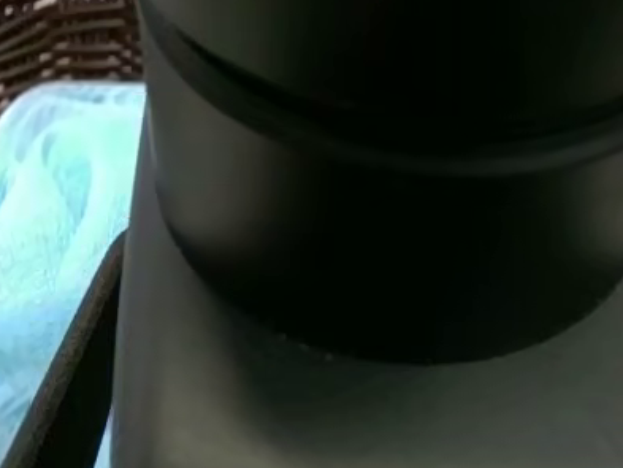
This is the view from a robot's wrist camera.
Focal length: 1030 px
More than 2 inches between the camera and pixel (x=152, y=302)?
Yep.
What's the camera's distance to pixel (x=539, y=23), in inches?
1.9 inches.
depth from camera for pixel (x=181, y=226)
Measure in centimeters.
6.8 centimeters.
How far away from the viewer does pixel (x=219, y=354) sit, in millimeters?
66 millimeters.
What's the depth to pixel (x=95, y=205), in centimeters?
22.0 centimeters.
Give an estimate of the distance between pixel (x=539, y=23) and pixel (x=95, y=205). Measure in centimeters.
18.0 centimeters.
